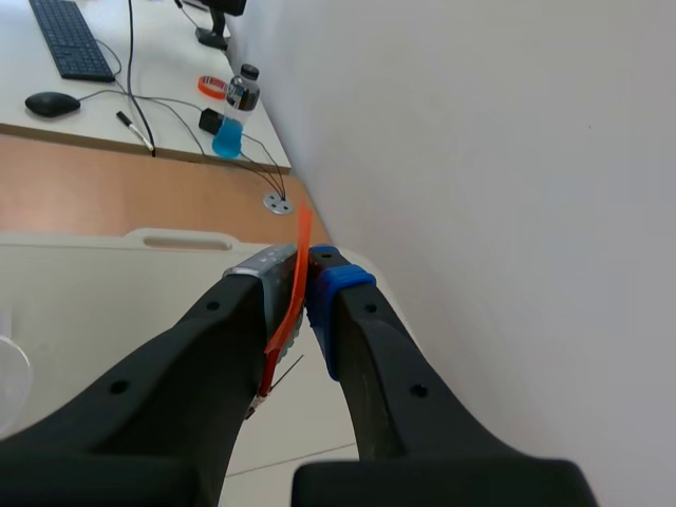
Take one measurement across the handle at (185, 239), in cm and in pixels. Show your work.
Real size ≈ 13.2 cm
Edges: (126, 236), (240, 243)
Size in pixels = √((240 - 126)² + (243 - 236)²) = 114 px
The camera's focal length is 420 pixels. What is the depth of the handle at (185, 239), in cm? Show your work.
Depth = focal length × real size / size in pixels = 420 × 13.2 / 114 = 48.6 cm
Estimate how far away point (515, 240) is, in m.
0.585
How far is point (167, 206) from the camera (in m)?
0.816
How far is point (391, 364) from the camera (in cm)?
7.2
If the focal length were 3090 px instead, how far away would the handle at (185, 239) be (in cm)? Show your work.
Depth = focal length × real size / size in pixels = 3090 × 13.2 / 114 = 357.8 cm
